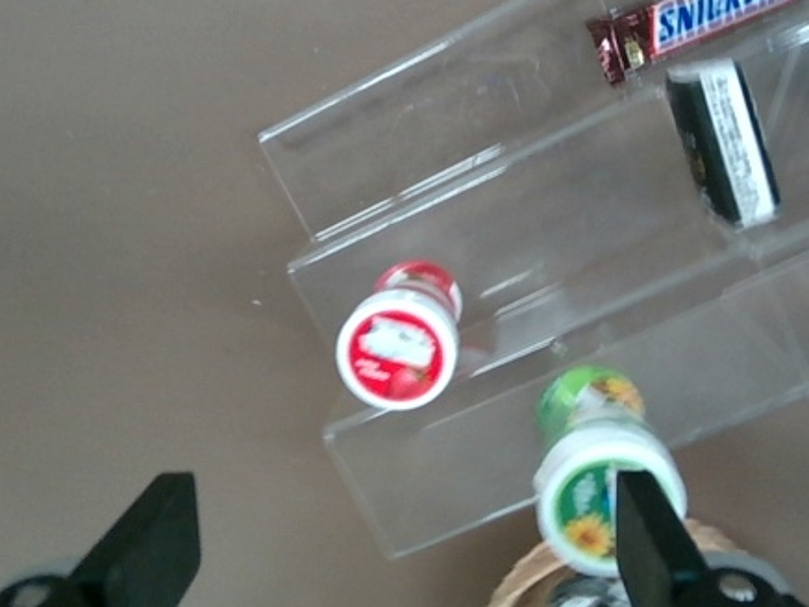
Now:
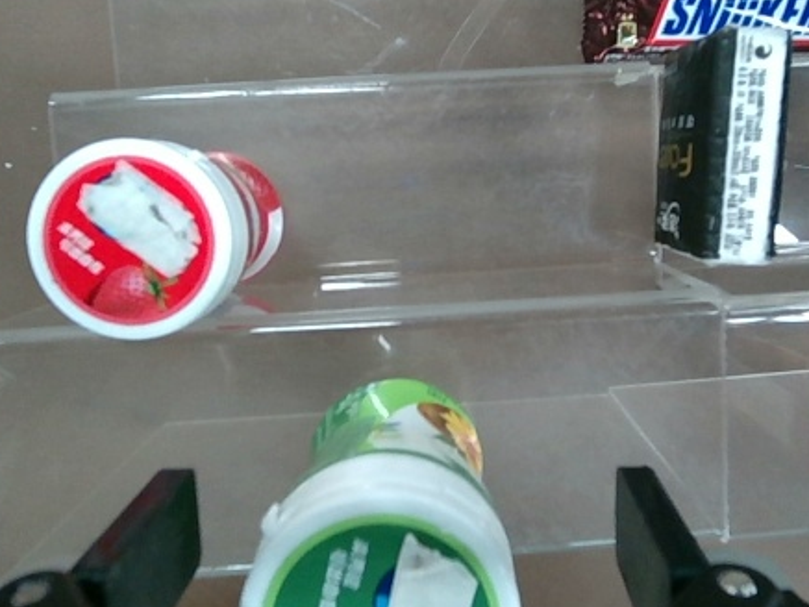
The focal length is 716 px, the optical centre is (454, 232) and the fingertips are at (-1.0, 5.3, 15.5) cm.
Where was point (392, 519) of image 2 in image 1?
[599, 459]
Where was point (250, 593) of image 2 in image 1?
[542, 515]
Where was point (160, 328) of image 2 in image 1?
[431, 394]
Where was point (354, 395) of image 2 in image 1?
[551, 388]
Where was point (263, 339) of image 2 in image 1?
[484, 375]
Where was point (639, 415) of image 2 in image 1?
[728, 334]
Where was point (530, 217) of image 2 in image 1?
[615, 221]
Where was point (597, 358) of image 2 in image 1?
[686, 310]
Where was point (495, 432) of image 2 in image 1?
[642, 374]
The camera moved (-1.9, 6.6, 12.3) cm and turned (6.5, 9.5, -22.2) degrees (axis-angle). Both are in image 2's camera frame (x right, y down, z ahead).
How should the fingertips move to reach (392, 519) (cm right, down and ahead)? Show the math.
In image 1: (599, 459)
Lens distortion: small
Without the rotation = (599, 459) rotated by (-6.5, -9.5, 22.2) degrees = (370, 565)
Shift in y = 565 - 519 = 46 px
Pixels from centre = 565 - 232 = 333 px
Depth = (focal length * move down - pixels from centre * move ahead) / shift = (716 * 6.6 - 333 * 12.3) / 46 = (4725.6 - 4095.9) / 46 = 629.7 / 46 = 13.7 cm
Right of the camera = (x - centre x) * depth / focal length = (392 - 454) * 13.7 / 716 = -1.2 cm
Down from the camera = (y - centre y) * depth / focal length = (519 - 232) * 13.7 / 716 = 5.5 cm
Offset = (right, down, depth) - fingertips = (-1.2, 5.5, 13.7) - (-1.0, 5.3, 15.5) = (-0.2, 0.2, -1.8) cm
Is that point where the fingertips would close? yes
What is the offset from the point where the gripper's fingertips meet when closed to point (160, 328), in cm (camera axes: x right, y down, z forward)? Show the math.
In image 1: (431, 394)
Lens distortion: small
Without the rotation = (431, 394) rotated by (-6.5, -9.5, 22.2) degrees = (231, 440)
Shift in y = 440 - 328 = 112 px
Pixels from centre = 440 - 232 = 208 px
Depth = (focal length * move down - pixels from centre * move ahead) / shift = (716 * 6.6 - 208 * 12.3) / 112 = (4725.6 - 2558.4) / 112 = 2167.2 / 112 = 19.3 cm
Right of the camera = (x - centre x) * depth / focal length = (160 - 454) * 19.3 / 716 = -7.9 cm
Down from the camera = (y - centre y) * depth / focal length = (328 - 232) * 19.3 / 716 = 2.6 cm
Offset = (right, down, depth) - fingertips = (-7.9, 2.6, 19.3) - (-1.0, 5.3, 15.5) = (-6.9, -2.7, 3.8) cm
Is that point where the fingertips would close? no
